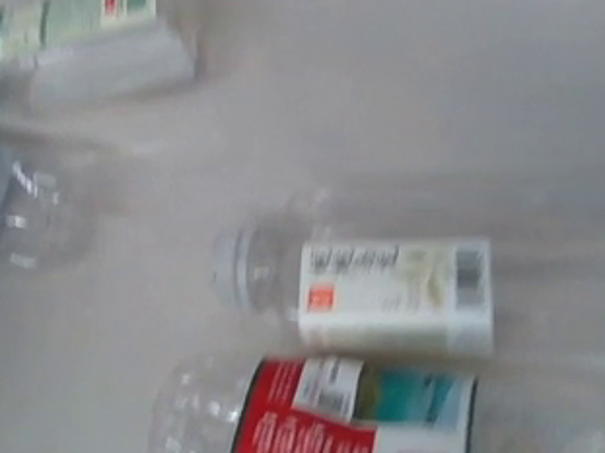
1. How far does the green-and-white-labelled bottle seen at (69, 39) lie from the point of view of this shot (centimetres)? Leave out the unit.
41.6
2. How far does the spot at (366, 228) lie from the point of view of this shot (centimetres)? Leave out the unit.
39.8
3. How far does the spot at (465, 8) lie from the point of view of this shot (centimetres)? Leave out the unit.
45.3
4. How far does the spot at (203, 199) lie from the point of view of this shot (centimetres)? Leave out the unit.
42.5
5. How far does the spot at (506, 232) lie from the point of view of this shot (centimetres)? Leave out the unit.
38.3
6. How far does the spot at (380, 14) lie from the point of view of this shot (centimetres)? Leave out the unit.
46.3
